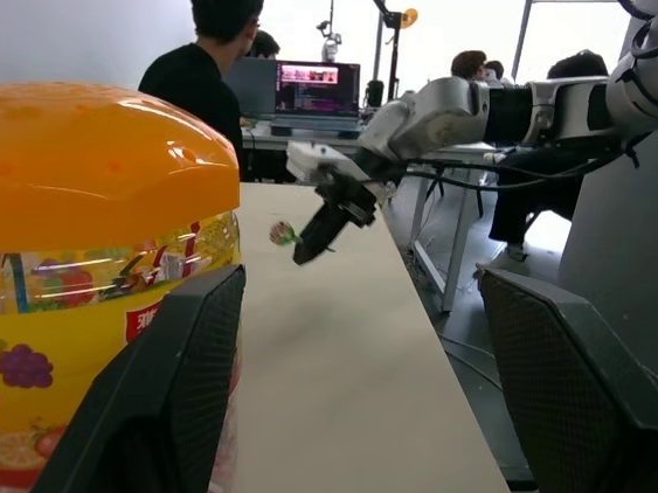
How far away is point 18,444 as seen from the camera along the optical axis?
14.5 cm

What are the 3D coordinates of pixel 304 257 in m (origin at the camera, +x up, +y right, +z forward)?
(-0.012, -0.026, 0.486)

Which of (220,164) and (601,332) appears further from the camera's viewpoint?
(220,164)

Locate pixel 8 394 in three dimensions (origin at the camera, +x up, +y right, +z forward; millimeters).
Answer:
(-44, -95, 136)

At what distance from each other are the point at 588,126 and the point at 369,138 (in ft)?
0.632

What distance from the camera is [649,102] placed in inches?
13.61

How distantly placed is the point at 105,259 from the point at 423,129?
342mm

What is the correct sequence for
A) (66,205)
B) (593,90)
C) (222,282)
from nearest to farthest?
(222,282), (66,205), (593,90)

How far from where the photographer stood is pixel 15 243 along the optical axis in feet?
0.405

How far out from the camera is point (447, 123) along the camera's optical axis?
41.5 cm

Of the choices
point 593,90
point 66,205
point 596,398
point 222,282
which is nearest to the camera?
point 596,398

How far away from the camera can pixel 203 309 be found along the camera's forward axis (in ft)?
0.247

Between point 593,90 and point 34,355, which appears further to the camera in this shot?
point 593,90

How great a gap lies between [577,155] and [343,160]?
8.36 inches

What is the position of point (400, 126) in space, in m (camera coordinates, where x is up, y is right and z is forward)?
(0.113, 0.067, 0.437)

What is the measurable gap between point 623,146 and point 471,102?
13.4 cm

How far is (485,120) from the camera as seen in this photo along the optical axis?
416 millimetres

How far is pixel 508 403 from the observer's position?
0.286ft

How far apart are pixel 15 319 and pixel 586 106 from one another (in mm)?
426

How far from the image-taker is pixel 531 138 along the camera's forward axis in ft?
1.388

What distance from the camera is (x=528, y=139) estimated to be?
42.3 centimetres

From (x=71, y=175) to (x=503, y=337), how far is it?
0.117 meters

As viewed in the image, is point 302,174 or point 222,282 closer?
point 222,282
